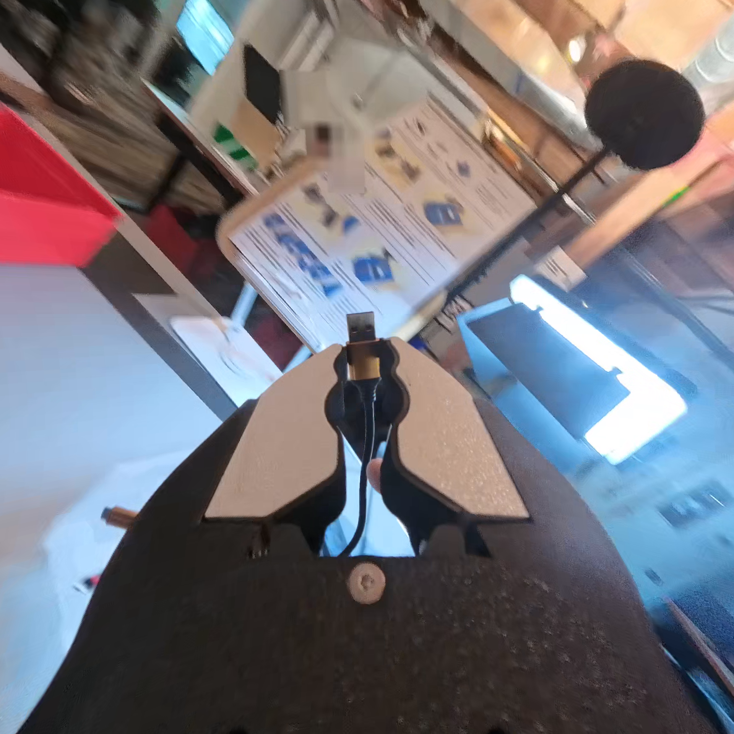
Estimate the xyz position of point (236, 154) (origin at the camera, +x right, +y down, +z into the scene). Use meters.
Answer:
(-0.835, -1.356, 1.963)

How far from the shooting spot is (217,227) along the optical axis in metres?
2.051

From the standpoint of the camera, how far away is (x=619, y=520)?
4.343 metres

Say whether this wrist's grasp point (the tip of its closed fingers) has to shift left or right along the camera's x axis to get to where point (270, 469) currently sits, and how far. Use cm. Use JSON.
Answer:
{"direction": "left", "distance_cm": 2.2}

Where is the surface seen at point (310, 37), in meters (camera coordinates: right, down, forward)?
(-0.761, -4.417, 4.126)

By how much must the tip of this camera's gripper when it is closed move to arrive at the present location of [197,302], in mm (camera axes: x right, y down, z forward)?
(-333, -119, 464)

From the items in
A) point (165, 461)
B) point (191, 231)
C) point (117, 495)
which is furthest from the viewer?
point (191, 231)

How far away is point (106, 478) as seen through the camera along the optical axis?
0.967ft

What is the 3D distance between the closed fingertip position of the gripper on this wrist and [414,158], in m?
0.520

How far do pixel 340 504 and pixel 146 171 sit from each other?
3.755 meters

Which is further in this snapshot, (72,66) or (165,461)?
(72,66)

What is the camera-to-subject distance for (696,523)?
4.073m

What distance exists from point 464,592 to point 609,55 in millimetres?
3935

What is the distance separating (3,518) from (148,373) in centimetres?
21.1

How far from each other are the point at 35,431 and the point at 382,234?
477mm

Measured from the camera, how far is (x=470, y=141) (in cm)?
53.9

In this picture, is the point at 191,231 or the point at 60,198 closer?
the point at 60,198

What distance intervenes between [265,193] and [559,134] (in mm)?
4549

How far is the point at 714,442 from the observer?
392.4 cm

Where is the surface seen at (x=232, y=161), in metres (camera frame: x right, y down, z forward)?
(-0.850, -1.303, 1.949)

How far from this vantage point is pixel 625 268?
371.4cm

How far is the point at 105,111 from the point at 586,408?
4.678m

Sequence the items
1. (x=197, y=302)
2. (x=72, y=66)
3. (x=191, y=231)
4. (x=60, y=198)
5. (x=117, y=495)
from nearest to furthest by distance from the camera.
(x=117, y=495) → (x=60, y=198) → (x=197, y=302) → (x=191, y=231) → (x=72, y=66)

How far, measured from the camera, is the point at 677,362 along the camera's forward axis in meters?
3.854

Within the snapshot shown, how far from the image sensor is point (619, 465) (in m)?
4.260

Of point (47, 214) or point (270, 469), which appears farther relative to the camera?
point (47, 214)

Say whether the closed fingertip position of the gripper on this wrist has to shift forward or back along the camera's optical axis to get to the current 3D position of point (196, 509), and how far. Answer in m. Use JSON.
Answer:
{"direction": "back", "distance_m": 0.080}
